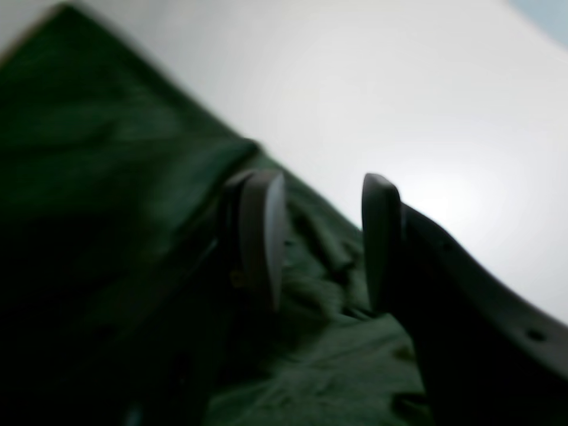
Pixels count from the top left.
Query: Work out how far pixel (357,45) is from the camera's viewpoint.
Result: 8.6 inches
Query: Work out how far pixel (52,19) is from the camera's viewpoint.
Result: 6.3 inches
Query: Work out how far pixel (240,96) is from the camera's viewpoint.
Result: 7.5 inches
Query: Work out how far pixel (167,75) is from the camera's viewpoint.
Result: 6.9 inches
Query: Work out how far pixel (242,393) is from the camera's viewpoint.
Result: 6.1 inches
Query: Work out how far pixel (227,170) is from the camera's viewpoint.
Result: 6.9 inches
